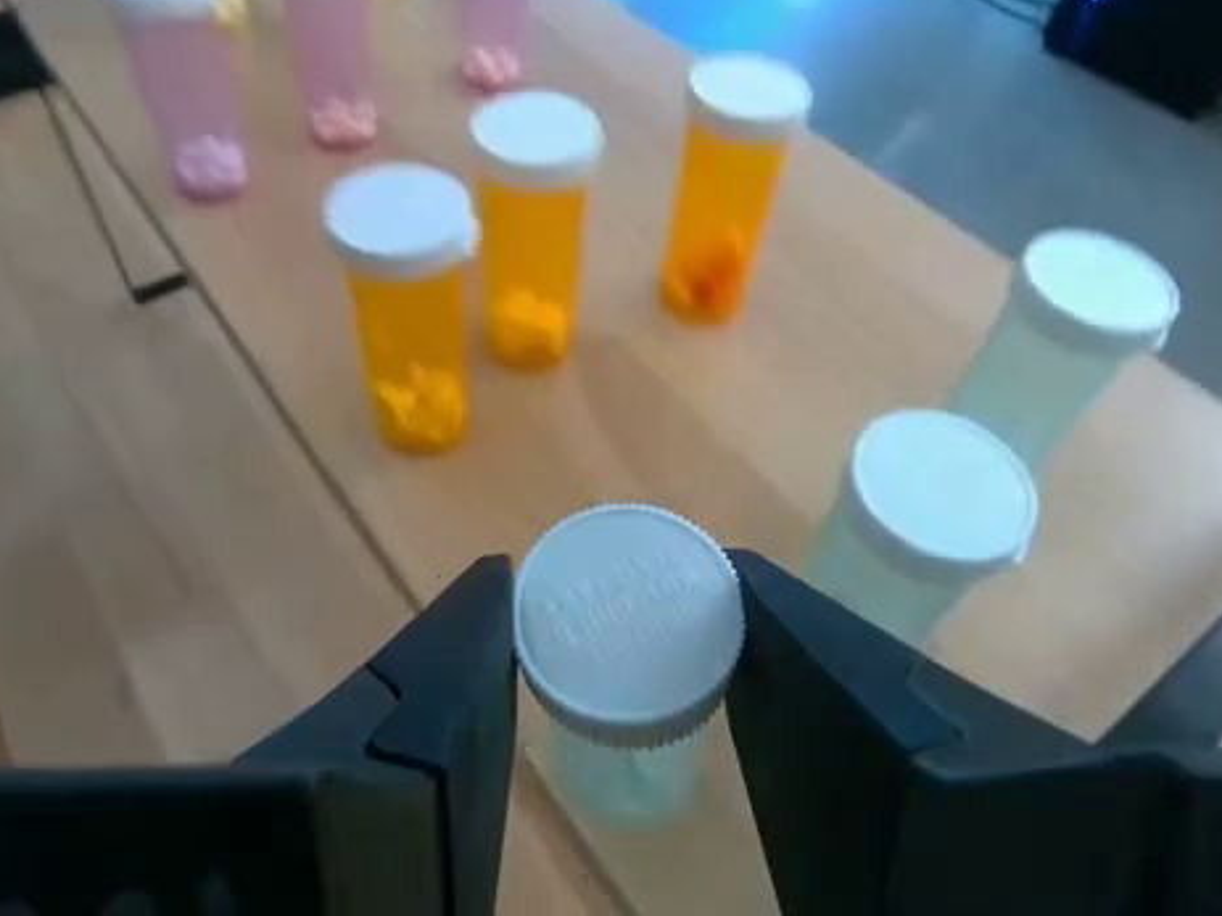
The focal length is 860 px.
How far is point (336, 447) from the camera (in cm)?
19.6
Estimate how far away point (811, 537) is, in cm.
19.0
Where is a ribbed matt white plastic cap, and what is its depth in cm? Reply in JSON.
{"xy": [938, 489], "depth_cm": 12.1}
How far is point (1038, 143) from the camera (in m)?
2.046
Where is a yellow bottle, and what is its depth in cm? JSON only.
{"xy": [750, 96], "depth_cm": 18.1}
